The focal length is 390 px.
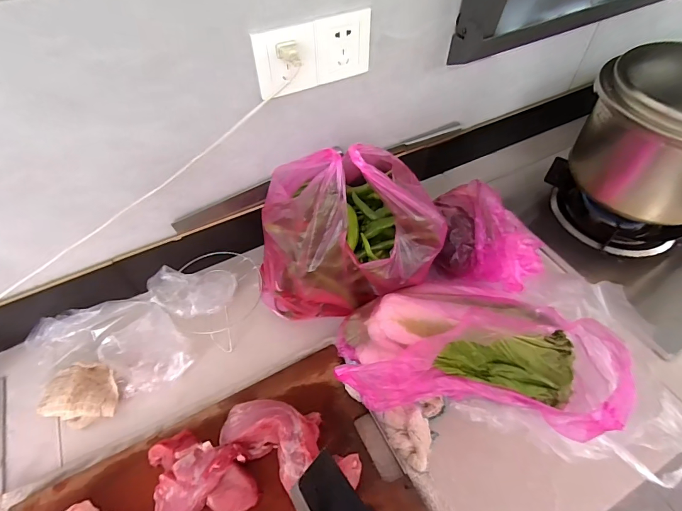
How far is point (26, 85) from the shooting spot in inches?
16.32

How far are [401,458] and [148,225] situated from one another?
49.6cm

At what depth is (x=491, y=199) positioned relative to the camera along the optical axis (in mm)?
618

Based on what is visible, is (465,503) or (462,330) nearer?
(462,330)

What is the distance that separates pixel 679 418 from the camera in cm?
46.3

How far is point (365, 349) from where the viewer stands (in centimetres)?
52.9

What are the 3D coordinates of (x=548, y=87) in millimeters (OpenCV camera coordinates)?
(460, -371, 855)

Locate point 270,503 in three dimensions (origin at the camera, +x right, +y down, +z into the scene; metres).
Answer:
(-0.084, 0.298, 0.465)

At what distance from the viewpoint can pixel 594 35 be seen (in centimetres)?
81.2

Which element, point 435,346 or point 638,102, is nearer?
point 435,346

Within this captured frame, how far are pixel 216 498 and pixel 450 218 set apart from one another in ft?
1.677

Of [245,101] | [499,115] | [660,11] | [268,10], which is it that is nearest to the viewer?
[268,10]

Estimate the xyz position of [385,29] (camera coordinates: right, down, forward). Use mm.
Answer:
(65, -330, 565)

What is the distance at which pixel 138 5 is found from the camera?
412mm

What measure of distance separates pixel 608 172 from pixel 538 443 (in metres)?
0.434

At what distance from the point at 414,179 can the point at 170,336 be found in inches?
17.19

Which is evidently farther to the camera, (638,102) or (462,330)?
(638,102)

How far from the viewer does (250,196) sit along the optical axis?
0.664 m

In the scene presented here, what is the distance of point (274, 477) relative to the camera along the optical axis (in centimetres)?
47.9

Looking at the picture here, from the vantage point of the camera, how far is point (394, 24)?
567 mm

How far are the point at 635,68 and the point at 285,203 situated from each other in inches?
24.49

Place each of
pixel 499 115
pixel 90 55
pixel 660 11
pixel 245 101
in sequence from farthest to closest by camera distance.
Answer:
1. pixel 660 11
2. pixel 499 115
3. pixel 245 101
4. pixel 90 55

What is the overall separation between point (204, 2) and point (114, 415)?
55.6cm
